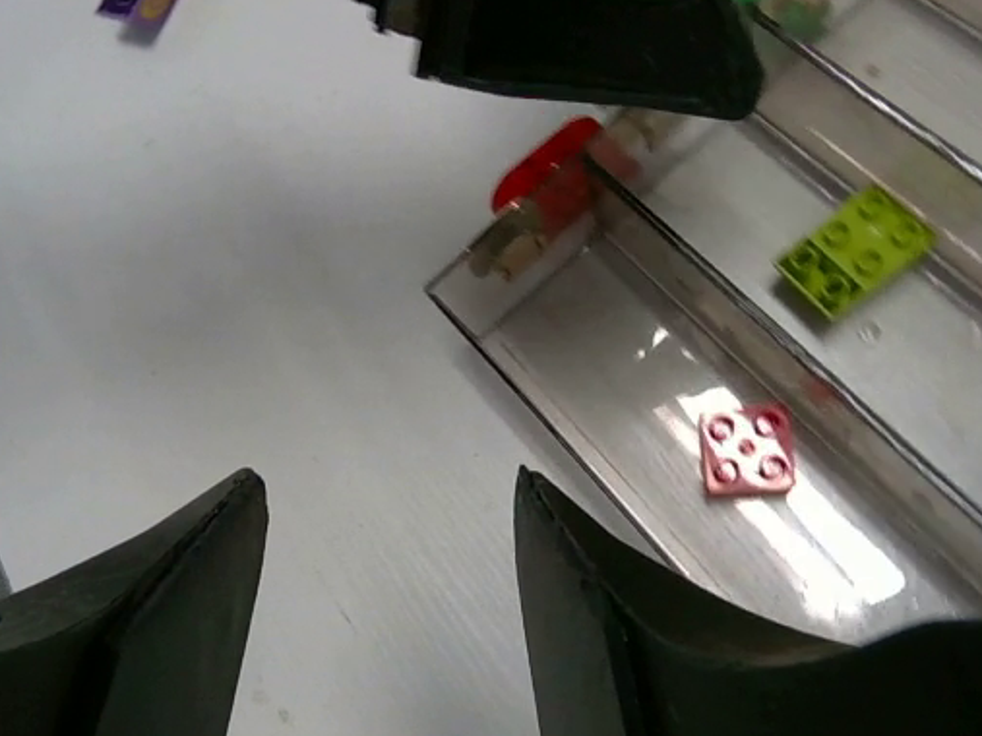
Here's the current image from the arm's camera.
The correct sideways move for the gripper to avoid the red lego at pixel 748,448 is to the left.
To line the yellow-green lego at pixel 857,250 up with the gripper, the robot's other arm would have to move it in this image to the left.
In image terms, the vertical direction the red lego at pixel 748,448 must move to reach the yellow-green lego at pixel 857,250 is up.
